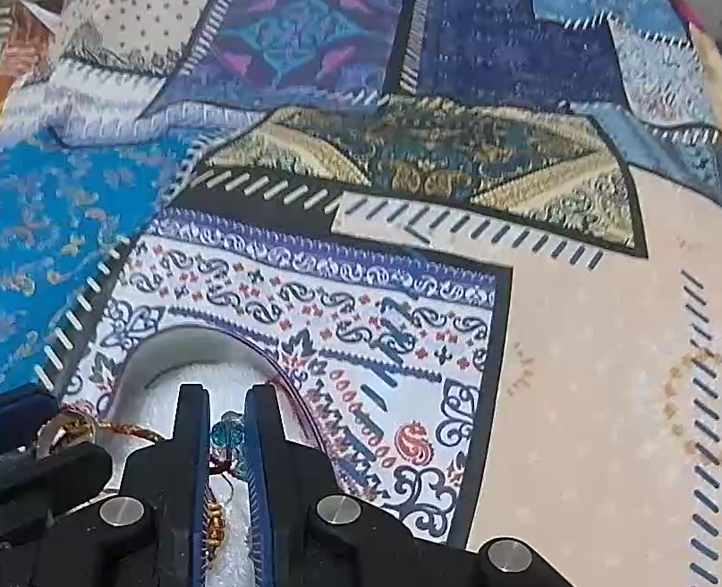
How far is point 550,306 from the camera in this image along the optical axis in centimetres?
23.5

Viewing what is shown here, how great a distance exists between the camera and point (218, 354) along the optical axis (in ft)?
0.612

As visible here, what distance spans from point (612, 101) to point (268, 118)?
11.73 inches

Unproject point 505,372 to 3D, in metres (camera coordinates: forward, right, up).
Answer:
(0.216, 0.059, -0.031)

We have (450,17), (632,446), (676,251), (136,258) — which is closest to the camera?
(632,446)

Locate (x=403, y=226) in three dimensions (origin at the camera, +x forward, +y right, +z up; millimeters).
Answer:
(256, 20, 30)

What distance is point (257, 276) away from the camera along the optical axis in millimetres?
239

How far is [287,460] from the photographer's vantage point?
93 millimetres

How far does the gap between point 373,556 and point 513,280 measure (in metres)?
0.186

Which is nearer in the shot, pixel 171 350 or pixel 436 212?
pixel 171 350

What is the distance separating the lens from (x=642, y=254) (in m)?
0.256

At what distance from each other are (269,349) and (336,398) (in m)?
0.035

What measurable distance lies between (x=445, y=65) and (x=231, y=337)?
35.6cm

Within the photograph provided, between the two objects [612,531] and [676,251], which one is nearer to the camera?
[612,531]

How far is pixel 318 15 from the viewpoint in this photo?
0.476 meters

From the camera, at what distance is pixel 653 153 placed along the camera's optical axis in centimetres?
33.5

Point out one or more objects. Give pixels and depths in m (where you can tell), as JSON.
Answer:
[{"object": "box", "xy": [184, 347], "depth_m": 0.185}, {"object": "blue bead", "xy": [229, 437]}]

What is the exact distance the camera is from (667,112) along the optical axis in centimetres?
42.0
